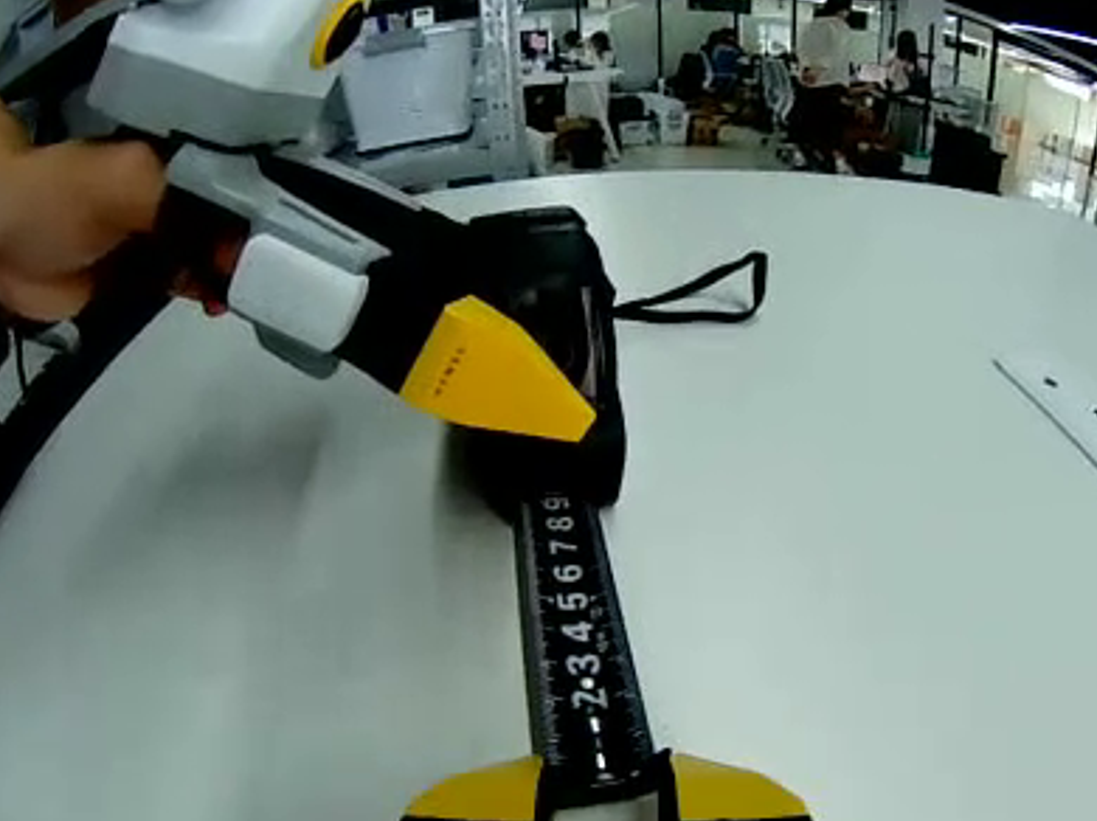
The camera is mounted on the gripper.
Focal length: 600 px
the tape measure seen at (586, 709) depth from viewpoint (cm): 12
